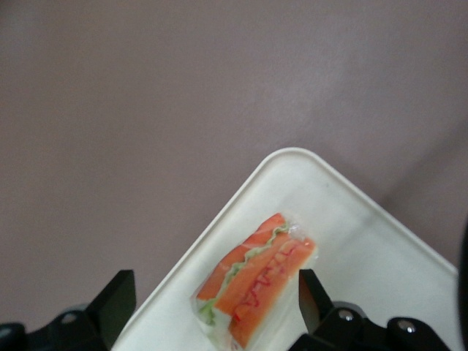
Query: Relative to my gripper, is the tray at pixel 373,265 on the left or the right?
Result: That's right.
Query: By how much should the gripper move forward to bring its tips level with the tray at pixel 373,265?
Result: About 81 millimetres, forward only.
